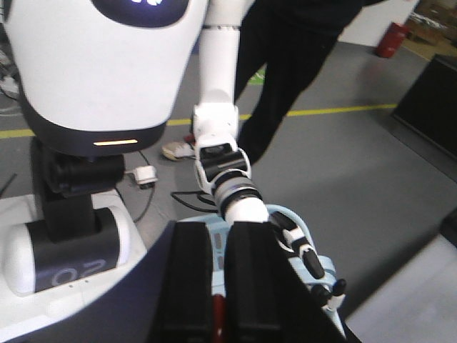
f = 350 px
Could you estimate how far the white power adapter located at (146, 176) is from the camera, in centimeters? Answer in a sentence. Measured from the camera, the white power adapter located at (146, 176) is 177.0 cm away.
